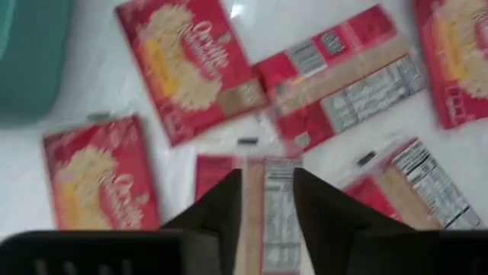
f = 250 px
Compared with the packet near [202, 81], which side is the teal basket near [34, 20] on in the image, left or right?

Left

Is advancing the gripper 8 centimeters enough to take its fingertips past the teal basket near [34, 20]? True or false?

False

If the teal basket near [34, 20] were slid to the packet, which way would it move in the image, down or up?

Down

